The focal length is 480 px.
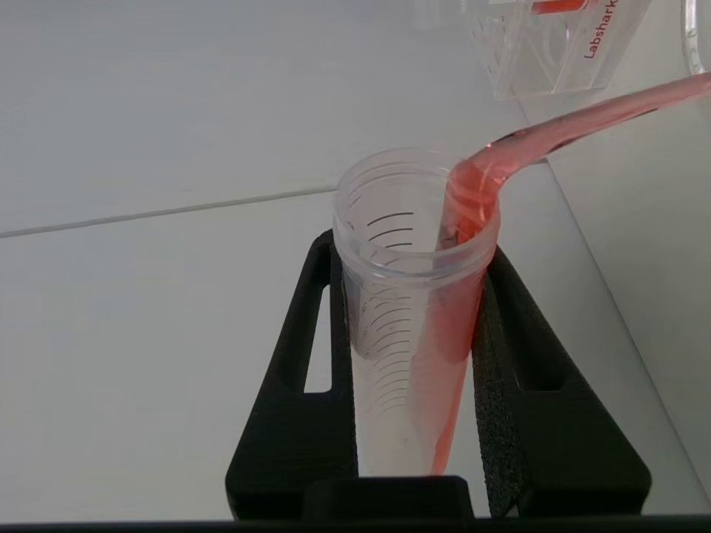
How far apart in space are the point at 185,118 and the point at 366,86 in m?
0.168

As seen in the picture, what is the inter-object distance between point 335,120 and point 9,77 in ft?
1.000

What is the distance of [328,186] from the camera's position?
400mm

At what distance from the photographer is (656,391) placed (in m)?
0.320

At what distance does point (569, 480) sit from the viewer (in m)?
0.063

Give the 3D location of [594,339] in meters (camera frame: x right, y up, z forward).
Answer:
(0.171, -0.052, 0.335)

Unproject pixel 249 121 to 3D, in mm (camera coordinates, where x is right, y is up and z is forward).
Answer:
(-94, 129, 425)

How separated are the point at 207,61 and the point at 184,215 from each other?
6.92 inches

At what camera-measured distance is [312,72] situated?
1.505 feet

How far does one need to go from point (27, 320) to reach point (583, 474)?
376mm

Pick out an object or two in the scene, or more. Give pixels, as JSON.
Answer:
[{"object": "clear test tube", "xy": [409, 296]}]

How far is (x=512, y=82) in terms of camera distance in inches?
11.41

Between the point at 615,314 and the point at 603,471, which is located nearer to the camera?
the point at 603,471

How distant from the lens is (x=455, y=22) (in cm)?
50.2

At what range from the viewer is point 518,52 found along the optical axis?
274 mm

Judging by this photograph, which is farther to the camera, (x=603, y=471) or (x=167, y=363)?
(x=167, y=363)

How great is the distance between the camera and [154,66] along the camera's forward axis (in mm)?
453

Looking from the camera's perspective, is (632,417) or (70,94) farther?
(70,94)
